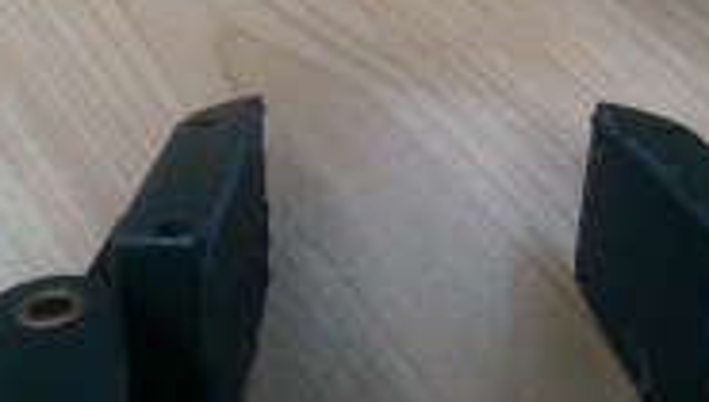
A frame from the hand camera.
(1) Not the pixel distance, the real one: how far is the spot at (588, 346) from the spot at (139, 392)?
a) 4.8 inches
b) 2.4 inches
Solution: b) 2.4 inches
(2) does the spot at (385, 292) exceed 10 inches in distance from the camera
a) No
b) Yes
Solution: a) No
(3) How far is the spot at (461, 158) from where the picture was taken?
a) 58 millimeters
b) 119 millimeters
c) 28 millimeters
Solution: b) 119 millimeters
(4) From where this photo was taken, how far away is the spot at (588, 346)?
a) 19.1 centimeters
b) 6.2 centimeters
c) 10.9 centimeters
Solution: c) 10.9 centimeters
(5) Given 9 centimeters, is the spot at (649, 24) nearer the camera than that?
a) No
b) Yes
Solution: a) No
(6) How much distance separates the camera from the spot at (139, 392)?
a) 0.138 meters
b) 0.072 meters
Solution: b) 0.072 meters
